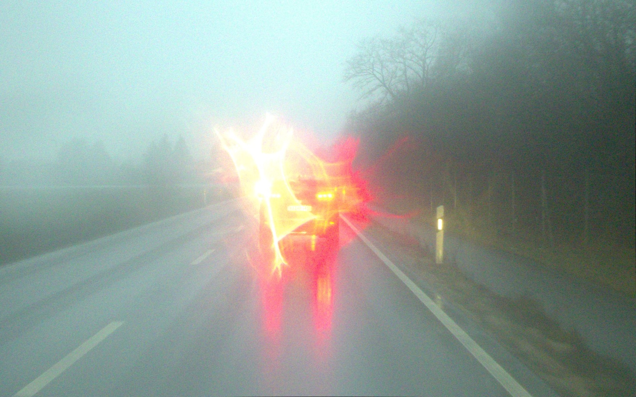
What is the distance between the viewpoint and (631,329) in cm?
1322

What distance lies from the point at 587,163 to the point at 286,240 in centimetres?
1081

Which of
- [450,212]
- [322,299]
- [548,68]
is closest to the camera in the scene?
[450,212]

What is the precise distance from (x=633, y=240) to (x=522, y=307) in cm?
1545

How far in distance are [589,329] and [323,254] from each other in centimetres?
1279

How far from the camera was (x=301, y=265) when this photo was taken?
23.8m

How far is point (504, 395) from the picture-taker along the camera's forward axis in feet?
28.1

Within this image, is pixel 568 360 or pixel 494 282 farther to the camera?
pixel 494 282

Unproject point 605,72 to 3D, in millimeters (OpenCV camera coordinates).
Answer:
(8293, -3477, 32479)

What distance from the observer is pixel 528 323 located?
12.4 metres

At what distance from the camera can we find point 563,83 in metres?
30.4

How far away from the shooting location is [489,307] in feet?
43.9

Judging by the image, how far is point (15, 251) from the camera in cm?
2423

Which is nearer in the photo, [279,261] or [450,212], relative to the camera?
[450,212]

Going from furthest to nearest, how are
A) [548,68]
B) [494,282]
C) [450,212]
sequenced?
[548,68], [450,212], [494,282]

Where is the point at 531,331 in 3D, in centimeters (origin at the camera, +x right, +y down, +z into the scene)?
(223, 142, 1178)

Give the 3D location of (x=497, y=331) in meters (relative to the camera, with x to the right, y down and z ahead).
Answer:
(1.91, 1.43, 11.92)

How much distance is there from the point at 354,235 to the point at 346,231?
0.19m

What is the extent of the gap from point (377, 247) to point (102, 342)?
13.9m

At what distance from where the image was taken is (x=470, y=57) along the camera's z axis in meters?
53.3

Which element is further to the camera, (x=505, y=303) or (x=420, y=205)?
(x=420, y=205)

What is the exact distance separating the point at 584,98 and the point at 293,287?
10580 mm

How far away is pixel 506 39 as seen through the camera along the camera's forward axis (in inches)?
1241
